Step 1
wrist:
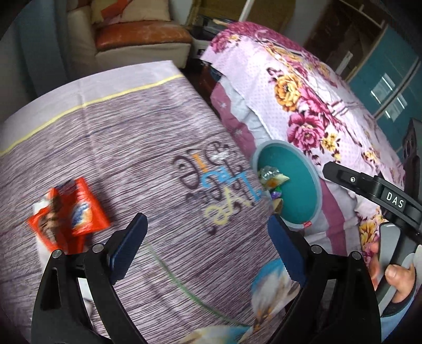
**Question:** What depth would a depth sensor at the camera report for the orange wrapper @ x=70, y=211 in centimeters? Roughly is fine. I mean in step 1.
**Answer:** 13 cm

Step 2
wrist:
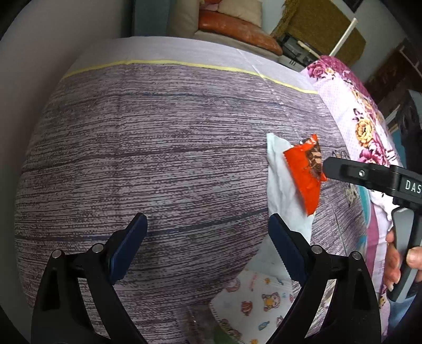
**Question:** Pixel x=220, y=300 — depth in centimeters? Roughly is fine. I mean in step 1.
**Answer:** 15 cm

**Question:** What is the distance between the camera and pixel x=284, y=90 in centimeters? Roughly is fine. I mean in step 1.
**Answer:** 41 cm

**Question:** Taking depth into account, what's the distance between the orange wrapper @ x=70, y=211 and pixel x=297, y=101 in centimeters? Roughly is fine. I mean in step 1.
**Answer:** 54 cm

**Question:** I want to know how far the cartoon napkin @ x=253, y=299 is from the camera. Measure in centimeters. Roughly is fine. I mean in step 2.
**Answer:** 10 cm

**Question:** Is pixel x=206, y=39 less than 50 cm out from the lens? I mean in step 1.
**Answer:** nope

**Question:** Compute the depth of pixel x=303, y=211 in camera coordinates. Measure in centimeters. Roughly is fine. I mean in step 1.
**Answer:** 39 cm

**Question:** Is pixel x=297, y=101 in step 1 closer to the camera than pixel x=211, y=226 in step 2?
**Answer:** nope

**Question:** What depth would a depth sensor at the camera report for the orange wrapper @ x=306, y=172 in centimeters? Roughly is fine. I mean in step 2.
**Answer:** 14 cm

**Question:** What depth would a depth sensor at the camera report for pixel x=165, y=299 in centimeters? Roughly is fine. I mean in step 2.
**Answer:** 10 cm

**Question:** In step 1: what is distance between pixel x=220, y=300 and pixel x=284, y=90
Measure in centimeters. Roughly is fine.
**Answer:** 53 cm

